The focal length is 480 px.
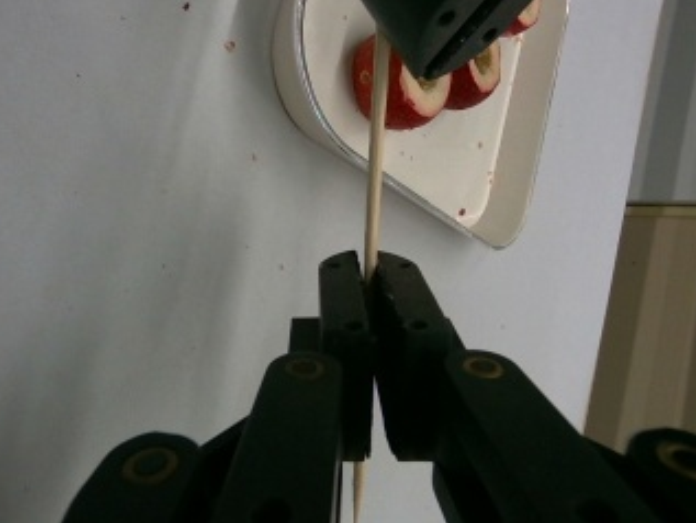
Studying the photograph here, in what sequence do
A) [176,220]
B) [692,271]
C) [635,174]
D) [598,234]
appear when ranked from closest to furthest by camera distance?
[176,220], [598,234], [692,271], [635,174]

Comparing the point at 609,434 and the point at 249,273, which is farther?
the point at 609,434

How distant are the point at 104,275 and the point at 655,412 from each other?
4.627ft

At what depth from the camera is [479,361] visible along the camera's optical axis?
0.07m

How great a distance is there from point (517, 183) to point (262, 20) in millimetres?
142

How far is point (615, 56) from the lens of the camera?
0.36 m

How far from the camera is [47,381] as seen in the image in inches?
3.70

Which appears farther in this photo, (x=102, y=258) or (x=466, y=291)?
(x=466, y=291)

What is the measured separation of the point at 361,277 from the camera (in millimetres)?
91

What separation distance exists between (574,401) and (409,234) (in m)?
0.27

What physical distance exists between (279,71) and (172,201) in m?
0.04

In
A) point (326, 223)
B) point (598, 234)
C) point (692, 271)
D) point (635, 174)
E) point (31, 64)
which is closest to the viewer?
point (31, 64)

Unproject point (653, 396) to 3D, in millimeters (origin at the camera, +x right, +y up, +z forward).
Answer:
(752, -334, 1210)

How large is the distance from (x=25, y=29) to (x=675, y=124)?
1.62 meters

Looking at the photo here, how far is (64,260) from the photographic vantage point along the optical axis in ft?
0.31

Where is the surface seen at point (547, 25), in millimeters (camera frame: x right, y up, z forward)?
(96, 113, 233)

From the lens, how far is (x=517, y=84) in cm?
23.2

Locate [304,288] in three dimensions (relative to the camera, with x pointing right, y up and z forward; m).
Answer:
(-0.014, -0.008, 0.146)

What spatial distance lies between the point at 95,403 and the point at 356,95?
0.11 metres

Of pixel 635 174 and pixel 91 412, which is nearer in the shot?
pixel 91 412

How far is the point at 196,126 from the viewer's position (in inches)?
4.48

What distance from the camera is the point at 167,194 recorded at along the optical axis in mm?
110

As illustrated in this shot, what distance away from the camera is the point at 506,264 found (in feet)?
0.83
